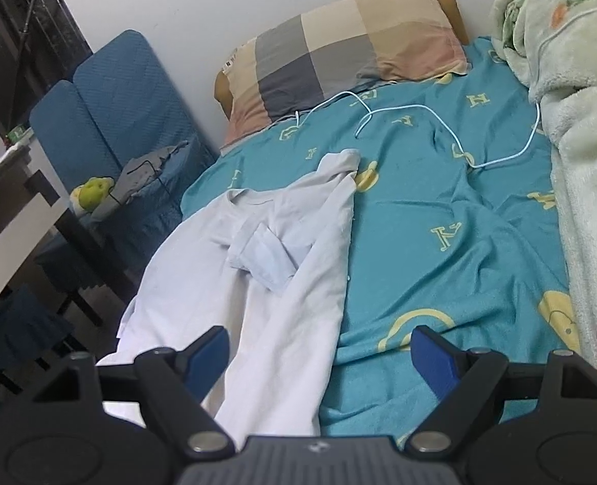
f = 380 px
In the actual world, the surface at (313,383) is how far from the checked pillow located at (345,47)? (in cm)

93 cm

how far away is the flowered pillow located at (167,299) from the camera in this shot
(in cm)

Not in frame

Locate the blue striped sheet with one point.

Not in frame

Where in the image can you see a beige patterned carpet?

Can't see any beige patterned carpet

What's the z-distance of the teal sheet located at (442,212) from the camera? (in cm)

46 cm

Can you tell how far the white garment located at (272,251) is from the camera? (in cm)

49 cm

